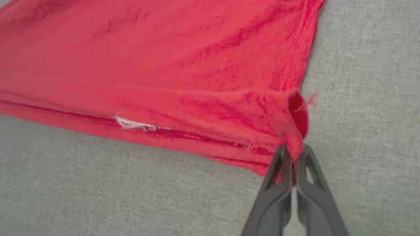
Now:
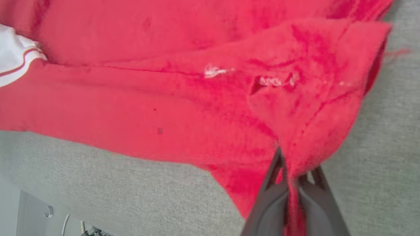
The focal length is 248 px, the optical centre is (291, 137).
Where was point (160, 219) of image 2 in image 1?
out of view
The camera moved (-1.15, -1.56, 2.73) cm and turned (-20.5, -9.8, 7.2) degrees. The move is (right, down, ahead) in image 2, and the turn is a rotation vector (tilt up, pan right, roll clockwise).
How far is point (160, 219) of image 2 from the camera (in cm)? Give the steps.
Same point in image 1: out of view, so can't triangulate
Estimated depth: about 18.3 cm
